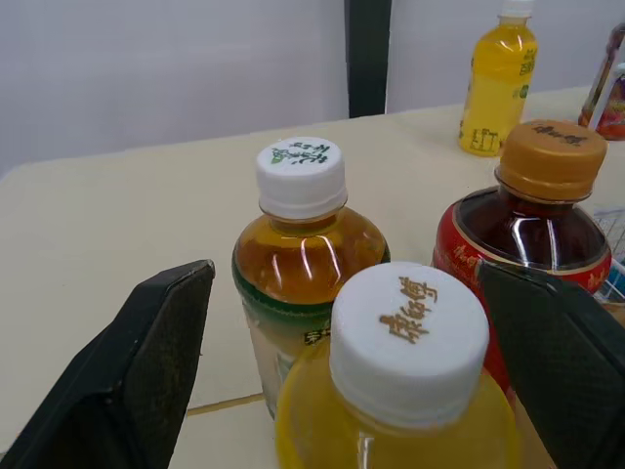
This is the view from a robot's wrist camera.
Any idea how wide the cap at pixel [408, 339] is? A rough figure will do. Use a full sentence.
The span of the cap at pixel [408, 339] from edge to edge is 3 centimeters.
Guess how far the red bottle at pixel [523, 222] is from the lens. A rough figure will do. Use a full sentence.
The red bottle at pixel [523, 222] has a depth from the camera of 13 centimeters.
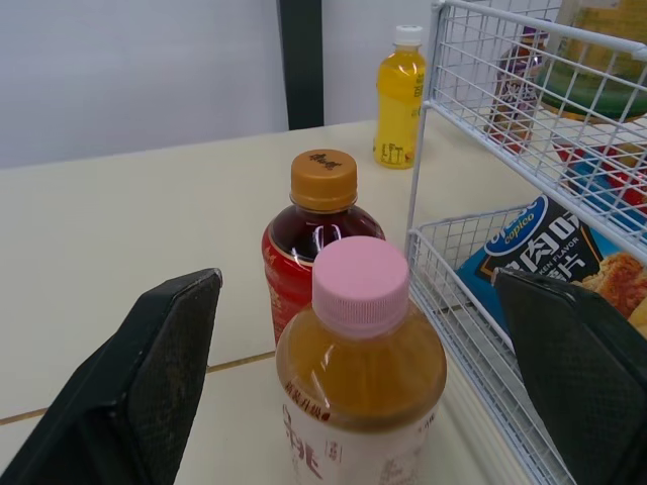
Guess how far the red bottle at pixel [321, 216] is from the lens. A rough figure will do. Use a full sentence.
The red bottle at pixel [321, 216] has a depth from the camera of 18 centimeters.
